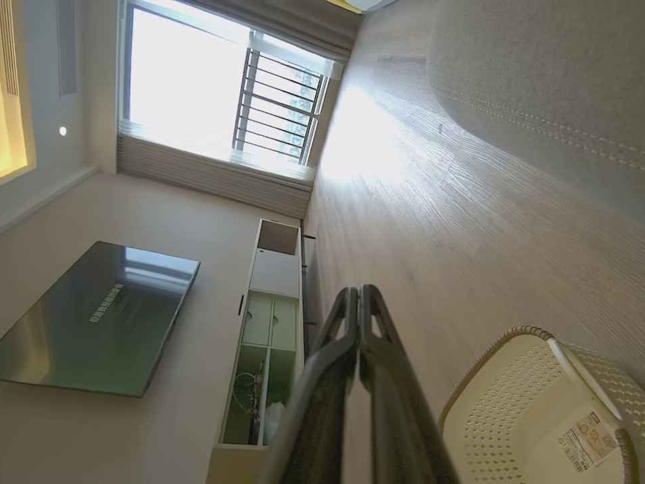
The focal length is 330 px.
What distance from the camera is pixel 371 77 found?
2104 mm

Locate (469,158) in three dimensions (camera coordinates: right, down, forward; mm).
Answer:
(396, -225, 856)

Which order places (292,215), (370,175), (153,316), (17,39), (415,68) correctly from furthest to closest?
(292,215)
(17,39)
(153,316)
(370,175)
(415,68)

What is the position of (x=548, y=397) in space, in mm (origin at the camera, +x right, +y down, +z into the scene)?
(342, 237, 468)

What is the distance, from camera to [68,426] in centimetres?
156.5

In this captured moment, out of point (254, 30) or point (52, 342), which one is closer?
point (52, 342)

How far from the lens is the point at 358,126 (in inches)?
85.70

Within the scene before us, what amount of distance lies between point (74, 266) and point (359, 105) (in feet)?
7.069

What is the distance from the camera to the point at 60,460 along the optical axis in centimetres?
145.6

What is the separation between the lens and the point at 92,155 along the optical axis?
3481mm

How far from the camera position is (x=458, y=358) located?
0.743 meters

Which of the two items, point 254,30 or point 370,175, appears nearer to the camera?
point 370,175

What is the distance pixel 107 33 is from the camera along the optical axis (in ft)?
9.743

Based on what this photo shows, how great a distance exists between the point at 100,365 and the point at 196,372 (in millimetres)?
453

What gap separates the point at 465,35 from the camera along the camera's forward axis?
0.296 meters

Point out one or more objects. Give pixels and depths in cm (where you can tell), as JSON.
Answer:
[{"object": "wall television", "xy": [88, 319], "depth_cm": 195.4}, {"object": "basket", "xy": [511, 396], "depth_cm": 47.7}, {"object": "cabinet", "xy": [265, 335], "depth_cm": 171.8}, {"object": "bright window", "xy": [223, 101]}]

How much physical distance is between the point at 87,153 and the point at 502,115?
13.517 ft

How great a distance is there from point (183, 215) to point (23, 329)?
5.142 ft
